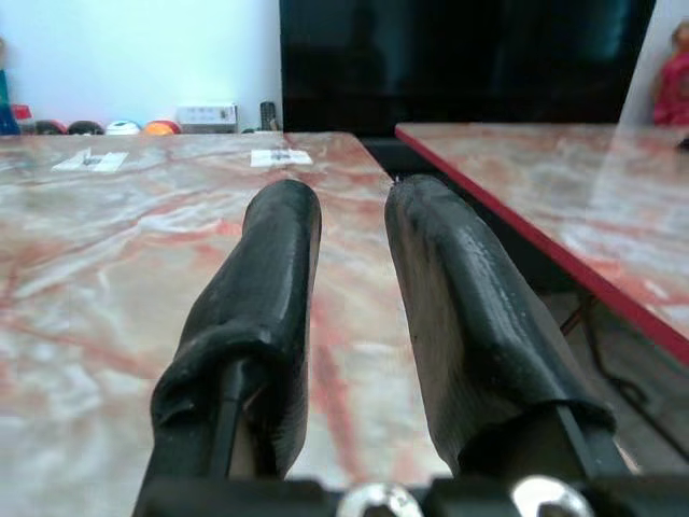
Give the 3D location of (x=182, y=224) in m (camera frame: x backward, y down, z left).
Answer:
(-0.434, -0.030, 0.161)

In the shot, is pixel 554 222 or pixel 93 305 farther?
pixel 554 222

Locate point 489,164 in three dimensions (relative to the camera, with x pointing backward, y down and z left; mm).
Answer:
(-658, -138, -229)

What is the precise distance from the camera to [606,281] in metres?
0.350

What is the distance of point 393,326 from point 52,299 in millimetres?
250

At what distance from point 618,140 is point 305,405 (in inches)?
38.54

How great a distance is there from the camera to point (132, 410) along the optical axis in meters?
0.223

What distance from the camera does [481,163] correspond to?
666 millimetres

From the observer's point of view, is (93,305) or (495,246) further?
(93,305)

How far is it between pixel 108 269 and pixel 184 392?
335 millimetres

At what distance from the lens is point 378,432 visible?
21.4 centimetres

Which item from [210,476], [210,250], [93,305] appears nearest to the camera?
[210,476]

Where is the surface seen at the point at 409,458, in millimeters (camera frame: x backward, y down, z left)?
(-200, 96, -32)

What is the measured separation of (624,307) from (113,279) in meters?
0.406

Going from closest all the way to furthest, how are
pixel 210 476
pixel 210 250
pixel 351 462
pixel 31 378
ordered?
pixel 210 476, pixel 351 462, pixel 31 378, pixel 210 250

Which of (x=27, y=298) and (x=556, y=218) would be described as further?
(x=556, y=218)

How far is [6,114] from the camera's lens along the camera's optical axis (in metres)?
1.051

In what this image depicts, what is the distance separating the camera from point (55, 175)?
59.7 cm

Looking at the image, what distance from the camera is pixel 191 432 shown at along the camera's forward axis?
0.205ft

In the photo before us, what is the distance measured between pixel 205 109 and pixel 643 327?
3.975 ft

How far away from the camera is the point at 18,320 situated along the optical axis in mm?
294

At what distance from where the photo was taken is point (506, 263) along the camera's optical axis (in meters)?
0.066

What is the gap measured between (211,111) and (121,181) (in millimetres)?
761
